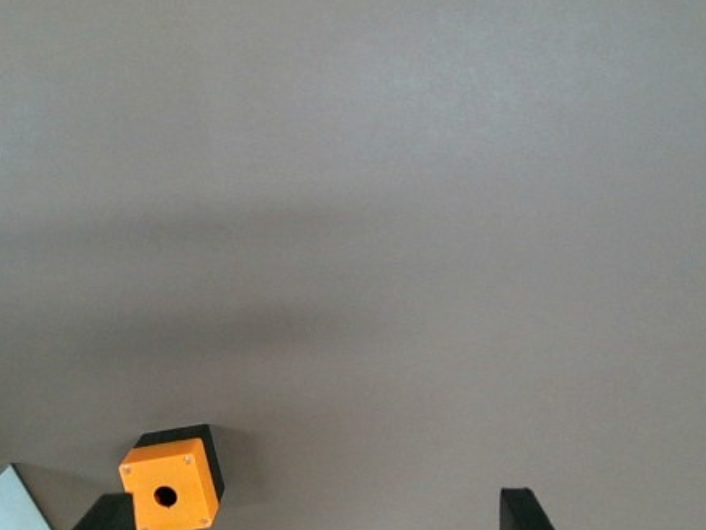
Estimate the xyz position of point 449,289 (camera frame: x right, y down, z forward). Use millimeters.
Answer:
(92, 23, 589)

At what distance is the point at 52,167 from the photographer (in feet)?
1.88

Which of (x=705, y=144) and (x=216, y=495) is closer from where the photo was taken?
(x=705, y=144)

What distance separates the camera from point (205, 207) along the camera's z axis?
578 mm

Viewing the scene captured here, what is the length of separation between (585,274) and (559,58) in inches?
7.83

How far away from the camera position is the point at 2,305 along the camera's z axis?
0.60 metres

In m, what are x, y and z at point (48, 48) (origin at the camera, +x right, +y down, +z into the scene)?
(-0.270, -0.192, 0.552)

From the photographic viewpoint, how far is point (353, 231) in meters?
0.58

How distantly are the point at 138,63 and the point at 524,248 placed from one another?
0.39 metres

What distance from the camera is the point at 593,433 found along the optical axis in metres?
0.62

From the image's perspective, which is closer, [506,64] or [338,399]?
[506,64]

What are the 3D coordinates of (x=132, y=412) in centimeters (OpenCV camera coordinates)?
(-22.1, 14.8, 61.9)

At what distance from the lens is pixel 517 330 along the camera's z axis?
59.6 cm

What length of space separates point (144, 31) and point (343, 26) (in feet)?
0.57

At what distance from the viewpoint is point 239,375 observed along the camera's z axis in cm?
61.0

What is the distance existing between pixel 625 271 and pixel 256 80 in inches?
15.12

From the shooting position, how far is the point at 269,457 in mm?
627

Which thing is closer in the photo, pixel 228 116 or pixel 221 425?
pixel 228 116

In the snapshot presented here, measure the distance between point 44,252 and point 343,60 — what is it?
1.093 ft

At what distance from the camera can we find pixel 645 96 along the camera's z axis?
0.55 meters

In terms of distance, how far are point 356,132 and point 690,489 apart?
0.50m
